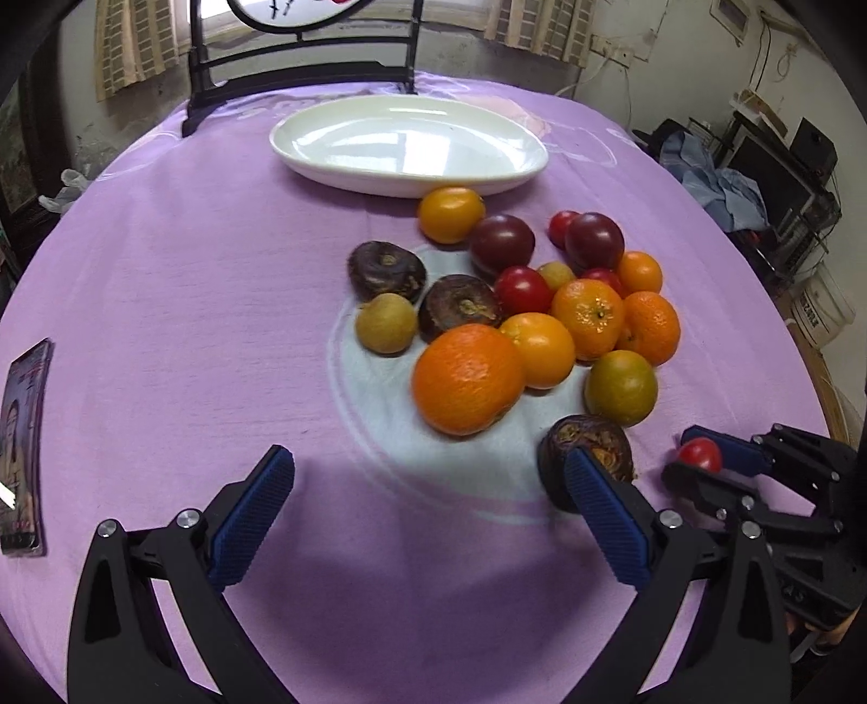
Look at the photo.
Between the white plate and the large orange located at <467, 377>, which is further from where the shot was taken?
It would be the white plate.
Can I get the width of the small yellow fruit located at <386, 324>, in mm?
Just about 27mm.
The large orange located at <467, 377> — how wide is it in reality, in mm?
Somewhere near 45mm.
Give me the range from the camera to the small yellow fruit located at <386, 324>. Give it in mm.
Its depth is about 144mm.
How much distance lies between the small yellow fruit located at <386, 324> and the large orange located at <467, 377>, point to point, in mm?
48mm or so.
